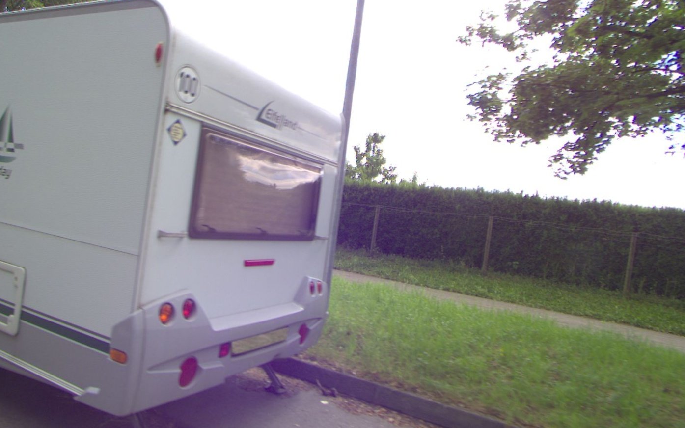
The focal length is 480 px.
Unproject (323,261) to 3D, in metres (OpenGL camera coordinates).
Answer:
(-0.17, -0.39, -4.13)

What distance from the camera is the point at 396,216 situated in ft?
48.4

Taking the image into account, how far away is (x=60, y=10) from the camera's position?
2.67 meters

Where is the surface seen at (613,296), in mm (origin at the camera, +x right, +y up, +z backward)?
(6324, -1869, -11932)

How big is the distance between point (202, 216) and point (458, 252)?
39.9ft

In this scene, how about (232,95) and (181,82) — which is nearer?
(181,82)

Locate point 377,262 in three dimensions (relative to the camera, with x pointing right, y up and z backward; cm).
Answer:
(100, -135, -1410)

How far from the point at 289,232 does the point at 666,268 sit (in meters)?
11.8

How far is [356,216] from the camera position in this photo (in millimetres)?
15358

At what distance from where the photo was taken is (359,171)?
61.9 ft

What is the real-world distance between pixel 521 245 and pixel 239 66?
39.6ft

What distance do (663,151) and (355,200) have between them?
1119 centimetres

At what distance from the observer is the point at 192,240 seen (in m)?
2.60

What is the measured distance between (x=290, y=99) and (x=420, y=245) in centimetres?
1156

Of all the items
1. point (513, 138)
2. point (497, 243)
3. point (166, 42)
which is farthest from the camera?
point (497, 243)

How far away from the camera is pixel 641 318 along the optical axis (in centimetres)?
1097

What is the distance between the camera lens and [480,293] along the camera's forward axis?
1220cm

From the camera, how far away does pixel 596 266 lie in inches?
500

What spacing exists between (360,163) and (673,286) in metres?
11.5

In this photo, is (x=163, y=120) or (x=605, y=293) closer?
(x=163, y=120)

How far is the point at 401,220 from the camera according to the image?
48.3ft

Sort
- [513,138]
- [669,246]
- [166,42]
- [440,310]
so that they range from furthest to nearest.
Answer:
[669,246] → [513,138] → [440,310] → [166,42]

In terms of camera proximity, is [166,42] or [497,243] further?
[497,243]
